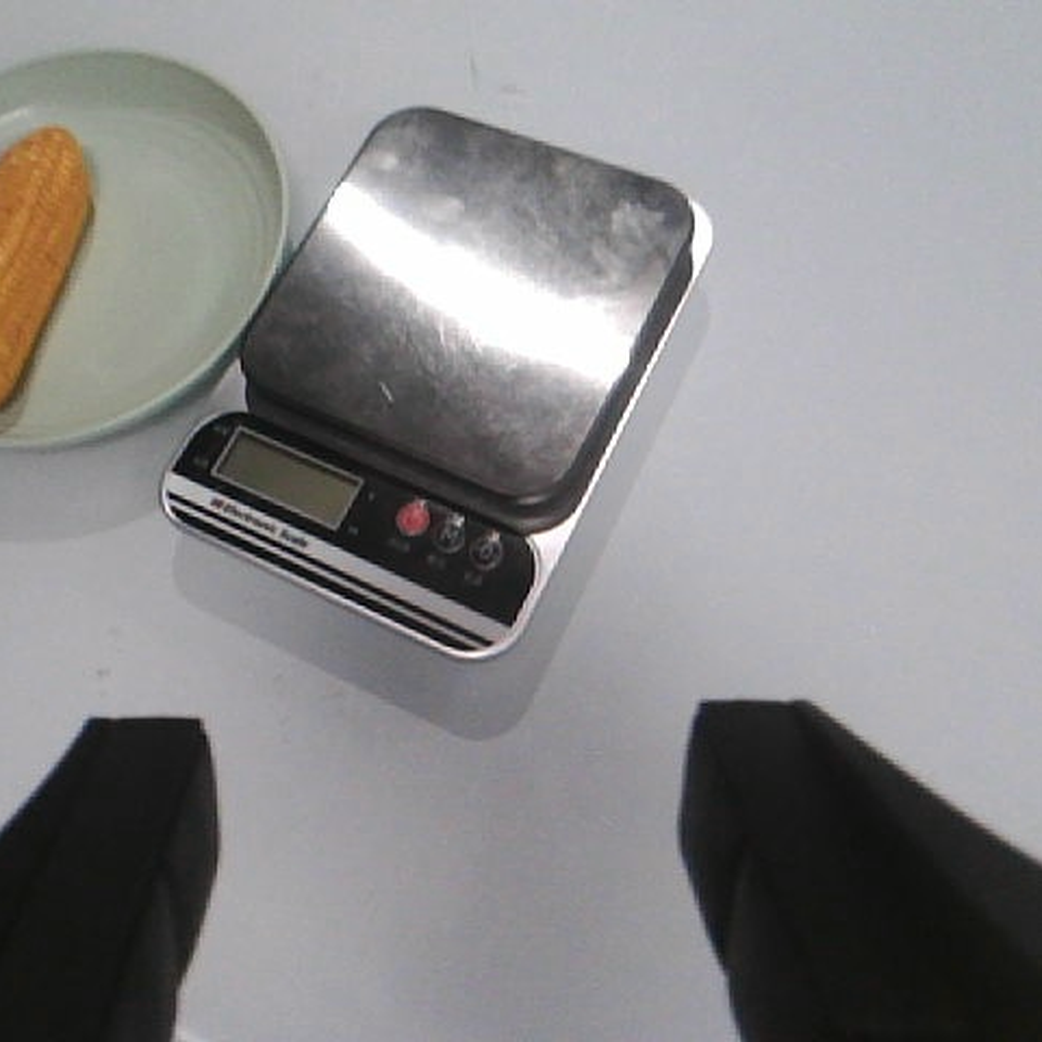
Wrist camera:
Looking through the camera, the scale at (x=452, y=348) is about 38.9 centimeters away.
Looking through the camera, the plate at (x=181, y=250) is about 46.2 centimeters away.
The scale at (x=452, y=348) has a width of 14.1 centimeters.
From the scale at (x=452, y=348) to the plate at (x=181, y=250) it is 14.6 centimeters.
